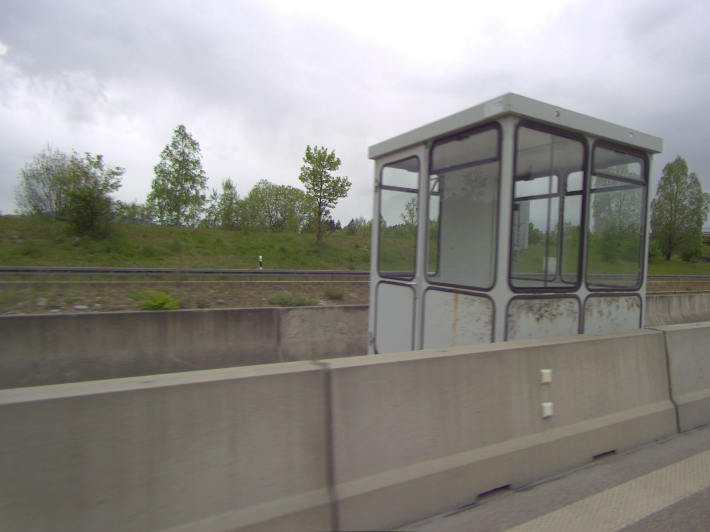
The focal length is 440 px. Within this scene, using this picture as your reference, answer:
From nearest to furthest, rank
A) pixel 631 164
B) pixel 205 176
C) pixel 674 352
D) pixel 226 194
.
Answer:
pixel 674 352 → pixel 631 164 → pixel 226 194 → pixel 205 176

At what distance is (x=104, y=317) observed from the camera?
5.23 meters

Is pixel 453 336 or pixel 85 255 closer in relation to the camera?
pixel 453 336

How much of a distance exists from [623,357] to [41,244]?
967 inches

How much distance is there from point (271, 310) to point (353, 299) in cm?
178

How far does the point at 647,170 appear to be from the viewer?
4.67 meters

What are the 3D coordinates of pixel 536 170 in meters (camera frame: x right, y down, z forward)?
(2.46, -1.24, 5.83)

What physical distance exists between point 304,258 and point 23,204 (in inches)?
676

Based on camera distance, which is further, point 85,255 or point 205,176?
point 205,176

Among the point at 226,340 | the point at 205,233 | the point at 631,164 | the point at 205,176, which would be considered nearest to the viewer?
the point at 631,164

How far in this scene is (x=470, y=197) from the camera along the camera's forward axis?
625 cm

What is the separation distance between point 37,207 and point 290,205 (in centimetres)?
1880

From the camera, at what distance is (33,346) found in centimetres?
489

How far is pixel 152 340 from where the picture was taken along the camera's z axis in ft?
17.8

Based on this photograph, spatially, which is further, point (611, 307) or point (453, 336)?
point (611, 307)

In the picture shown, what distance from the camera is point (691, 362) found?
4170mm

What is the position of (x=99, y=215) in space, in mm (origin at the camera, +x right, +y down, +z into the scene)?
(-14091, -2682, 24764)

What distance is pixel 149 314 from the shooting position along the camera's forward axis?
5.43 meters

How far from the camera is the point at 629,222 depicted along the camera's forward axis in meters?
58.6

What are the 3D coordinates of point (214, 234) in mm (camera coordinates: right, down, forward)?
(-9185, -1984, 29210)

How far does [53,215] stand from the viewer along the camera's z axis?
25.6m

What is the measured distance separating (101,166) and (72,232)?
3.75 metres

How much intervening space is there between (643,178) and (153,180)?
3636cm
